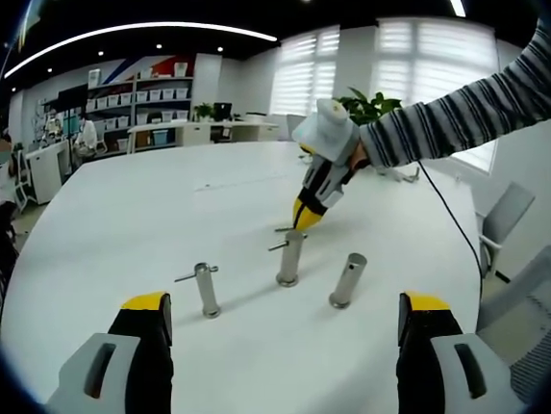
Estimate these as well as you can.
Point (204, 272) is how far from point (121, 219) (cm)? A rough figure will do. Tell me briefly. Measured point to point, point (121, 219) and point (204, 272) are 28 centimetres apart.
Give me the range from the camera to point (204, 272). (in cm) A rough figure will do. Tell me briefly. Point (204, 272) has a depth from the camera of 15 centimetres.
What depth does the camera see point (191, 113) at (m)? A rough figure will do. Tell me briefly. The z-distance from the camera to point (191, 113) is 4.35 metres.
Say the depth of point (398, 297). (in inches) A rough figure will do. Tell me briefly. Point (398, 297) lies at roughly 8 inches from the camera.
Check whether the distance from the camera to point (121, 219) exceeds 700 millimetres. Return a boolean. False
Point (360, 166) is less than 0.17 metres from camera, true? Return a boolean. False
